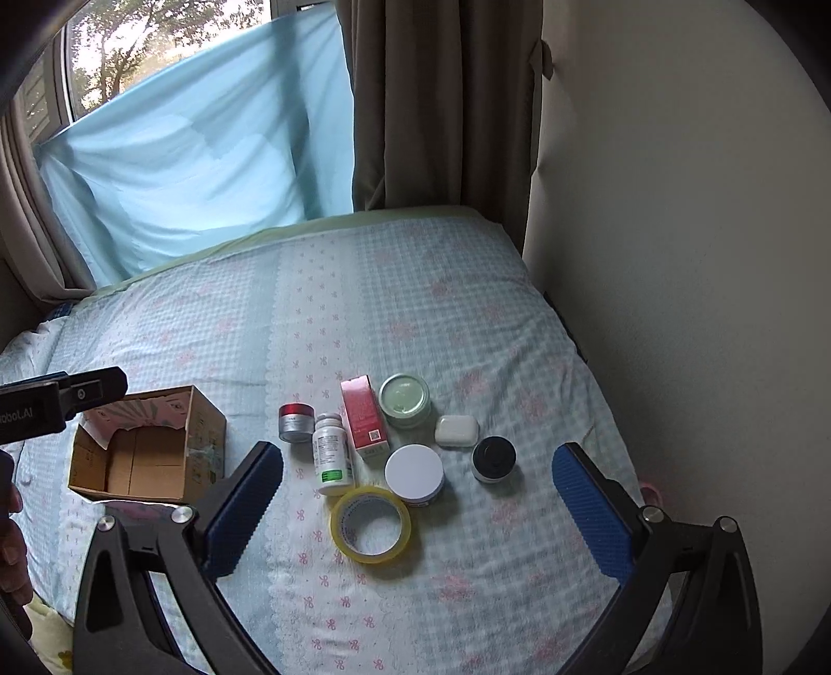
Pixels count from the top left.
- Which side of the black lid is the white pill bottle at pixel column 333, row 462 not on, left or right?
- right
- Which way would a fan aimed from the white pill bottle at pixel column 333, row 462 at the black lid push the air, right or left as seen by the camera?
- right
